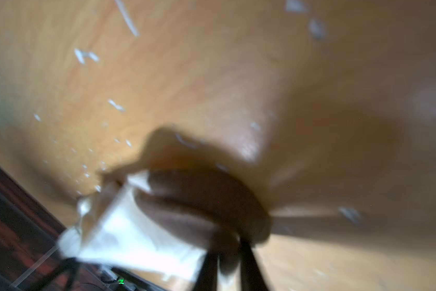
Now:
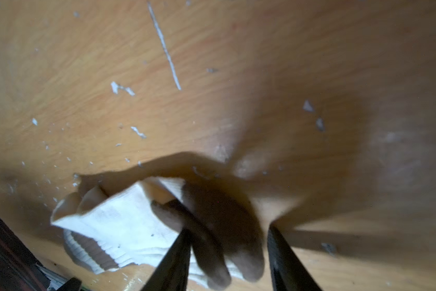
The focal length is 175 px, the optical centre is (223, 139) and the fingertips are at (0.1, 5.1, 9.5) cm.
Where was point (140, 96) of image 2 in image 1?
[103, 59]
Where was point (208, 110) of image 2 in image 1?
[173, 55]
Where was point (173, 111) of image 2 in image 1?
[139, 68]
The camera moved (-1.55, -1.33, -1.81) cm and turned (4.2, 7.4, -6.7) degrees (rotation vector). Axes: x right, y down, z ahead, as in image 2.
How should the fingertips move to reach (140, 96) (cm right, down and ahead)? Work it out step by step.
Match in image 1: (103, 59)
Lens distortion: small
Corrected for the turn = (103, 59) rotated by (-4.2, -7.4, 6.7) degrees = (82, 51)
Parallax in x = 82 - 140 = -58 px
Pixels from centre = 82 - 223 = -141 px
Depth = (focal length * move right - pixels from centre * move ahead) / parallax = (175 * (-1.55) - (-141) * (-1.81)) / (-58) = (-271.25 - 255.21) / (-58) = -526.46 / (-58) = 9.1 cm
Right of the camera = (x - centre x) * depth / focal length = (140 - 223) * 9.1 / 175 = -4.3 cm
Down from the camera = (y - centre y) * depth / focal length = (96 - 139) * 9.1 / 175 = -2.2 cm
From the fingertips = (right, down, depth) - fingertips = (-4.3, -2.2, 9.1) - (0.1, 5.1, 9.5) = (-4.4, -7.3, -0.4) cm
If I closed now, would that point be between the fingertips? no
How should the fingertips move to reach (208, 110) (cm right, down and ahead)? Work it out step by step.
Match in image 1: (173, 55)
Lens distortion: small
Corrected for the turn = (173, 55) rotated by (-4.2, -7.4, 6.7) degrees = (159, 61)
Parallax in x = 159 - 208 = -49 px
Pixels from centre = 159 - 223 = -64 px
Depth = (focal length * move right - pixels from centre * move ahead) / parallax = (175 * (-1.55) - (-64) * (-1.81)) / (-49) = (-271.25 - 115.84) / (-49) = -387.09 / (-49) = 7.9 cm
Right of the camera = (x - centre x) * depth / focal length = (208 - 223) * 7.9 / 175 = -0.7 cm
Down from the camera = (y - centre y) * depth / focal length = (110 - 139) * 7.9 / 175 = -1.3 cm
From the fingertips = (right, down, depth) - fingertips = (-0.7, -1.3, 7.9) - (0.1, 5.1, 9.5) = (-0.8, -6.4, -1.6) cm
If I closed now, would that point be between the fingertips? no
